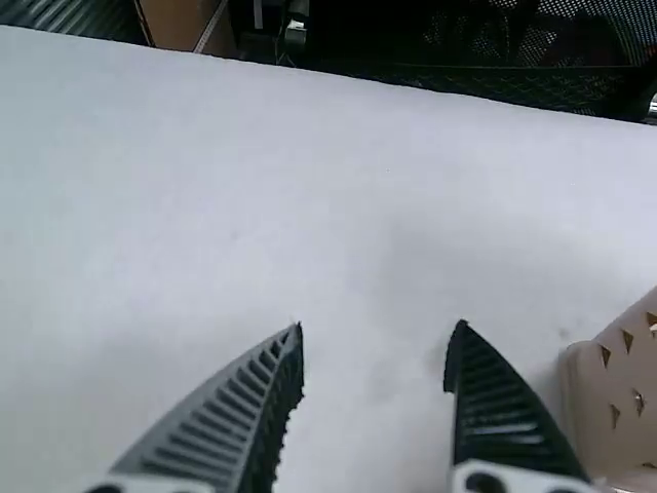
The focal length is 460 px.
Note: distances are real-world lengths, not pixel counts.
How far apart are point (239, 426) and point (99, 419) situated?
0.442 ft

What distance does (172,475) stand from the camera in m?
0.08

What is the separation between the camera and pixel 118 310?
225 millimetres

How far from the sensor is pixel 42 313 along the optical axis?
0.725 feet

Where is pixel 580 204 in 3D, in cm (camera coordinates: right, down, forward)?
(16.2, -2.7, 29.9)

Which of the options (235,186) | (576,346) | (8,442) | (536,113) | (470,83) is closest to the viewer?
(8,442)

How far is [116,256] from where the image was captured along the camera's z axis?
0.24m

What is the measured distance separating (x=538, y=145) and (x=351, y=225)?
159 millimetres

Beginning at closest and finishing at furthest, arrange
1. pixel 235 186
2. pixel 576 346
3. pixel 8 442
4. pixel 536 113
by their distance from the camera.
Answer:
pixel 8 442, pixel 576 346, pixel 235 186, pixel 536 113

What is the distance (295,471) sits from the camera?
19.2 centimetres

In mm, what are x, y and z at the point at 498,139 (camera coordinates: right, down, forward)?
(121, -76, 330)

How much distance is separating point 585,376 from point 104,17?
90.8cm

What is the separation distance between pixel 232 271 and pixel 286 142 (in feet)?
0.35

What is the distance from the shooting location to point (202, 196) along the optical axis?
27.2 cm

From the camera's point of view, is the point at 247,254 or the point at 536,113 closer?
the point at 247,254

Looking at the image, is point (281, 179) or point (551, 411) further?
point (281, 179)

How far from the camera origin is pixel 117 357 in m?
0.21

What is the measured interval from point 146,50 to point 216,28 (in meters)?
0.83

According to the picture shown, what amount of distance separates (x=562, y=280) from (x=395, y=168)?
0.12 meters

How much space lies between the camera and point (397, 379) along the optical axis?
0.22 meters

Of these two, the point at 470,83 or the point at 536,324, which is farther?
the point at 470,83

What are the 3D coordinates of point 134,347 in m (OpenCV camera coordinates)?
(-0.089, 0.047, 0.216)

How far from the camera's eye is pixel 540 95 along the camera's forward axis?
0.56 metres
